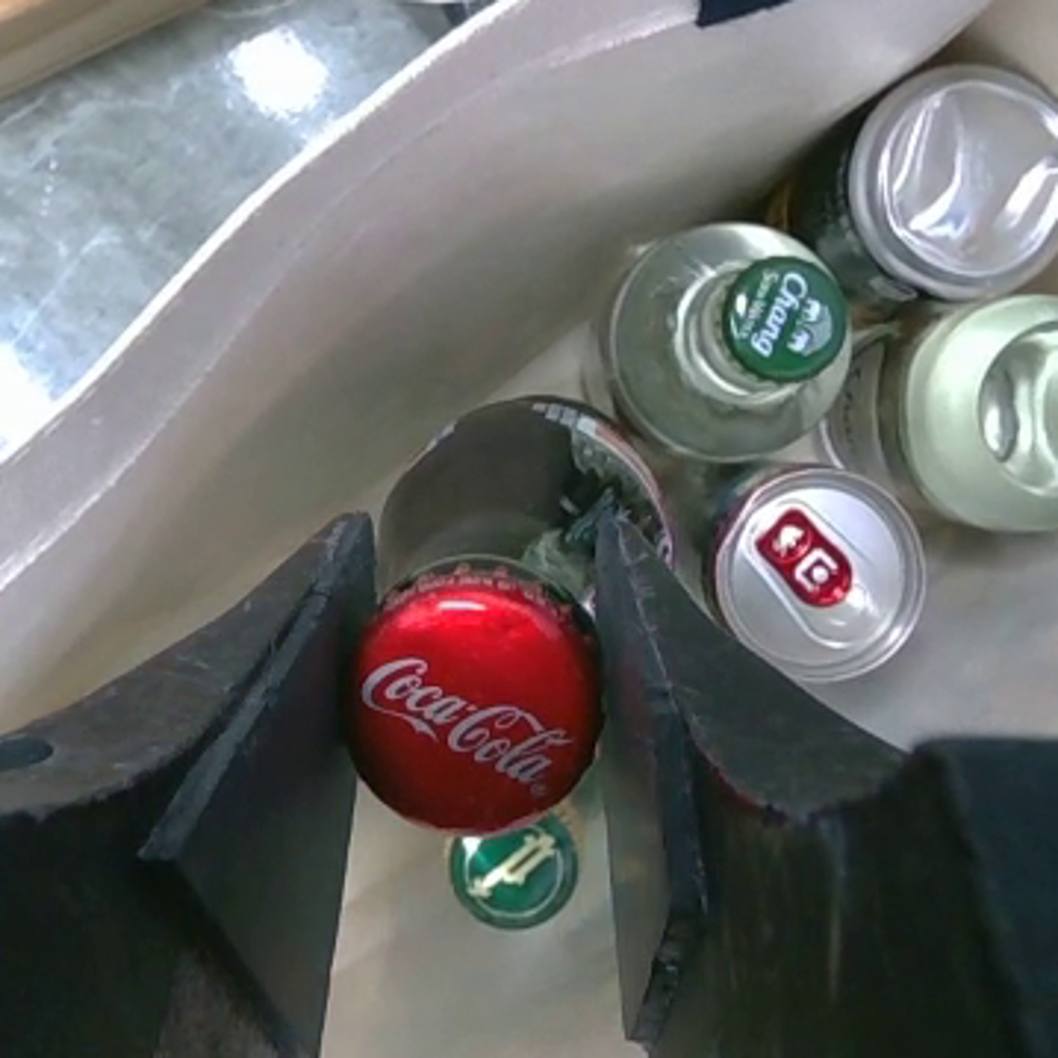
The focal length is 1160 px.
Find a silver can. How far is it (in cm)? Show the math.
Position in the image: (817, 564)
Edge pixels: (708, 576), (923, 576)
Size in the image = 923 - 708 = 215 px
Actual size: about 5.3 cm
Depth = focal length * actual size / size in the image = 1160 * 5.3 / 215 = 28.6 cm
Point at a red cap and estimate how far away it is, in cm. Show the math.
Position in the image: (473, 705)
Edge pixels: (349, 696), (599, 696)
Size in the image = 599 - 349 = 250 px
Actual size: about 1.9 cm
Depth = focal length * actual size / size in the image = 1160 * 1.9 / 250 = 8.8 cm
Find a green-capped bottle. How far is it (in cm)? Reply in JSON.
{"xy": [1015, 417], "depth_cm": 28.6}
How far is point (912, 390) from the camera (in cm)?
31.2
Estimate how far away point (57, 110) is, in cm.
41.2
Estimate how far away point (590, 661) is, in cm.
9.9
